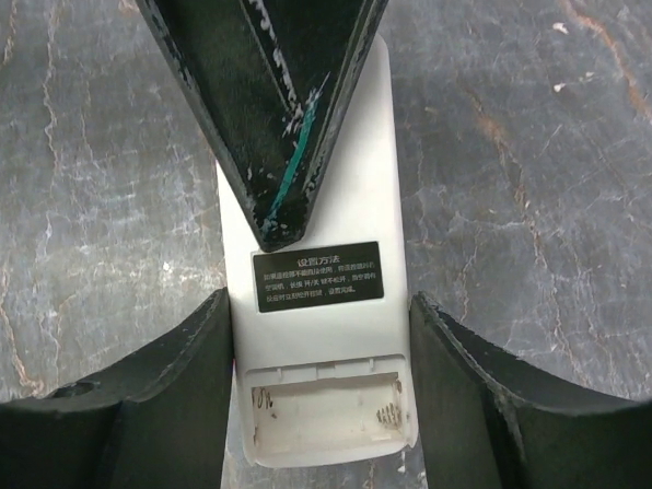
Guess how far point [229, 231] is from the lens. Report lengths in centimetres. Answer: 13.9 centimetres
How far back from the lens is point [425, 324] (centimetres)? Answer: 12.0 centimetres
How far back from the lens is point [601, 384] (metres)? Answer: 0.237 metres
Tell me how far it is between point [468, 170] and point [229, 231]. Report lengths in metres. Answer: 0.176 metres
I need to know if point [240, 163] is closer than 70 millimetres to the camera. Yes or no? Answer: no
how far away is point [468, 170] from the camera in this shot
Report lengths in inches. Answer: 10.6 inches
